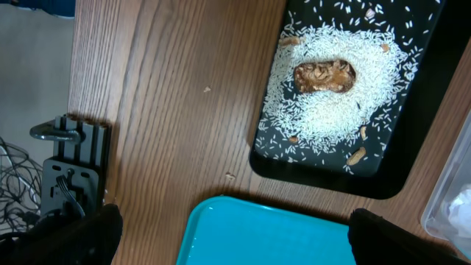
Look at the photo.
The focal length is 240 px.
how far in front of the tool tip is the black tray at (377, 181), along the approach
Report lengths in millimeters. Around 179 mm to go.
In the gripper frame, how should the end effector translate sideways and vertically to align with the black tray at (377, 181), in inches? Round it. Aligning the claw with the black tray at (377, 181) in gripper coordinates takes 7 in right and 5 in down.
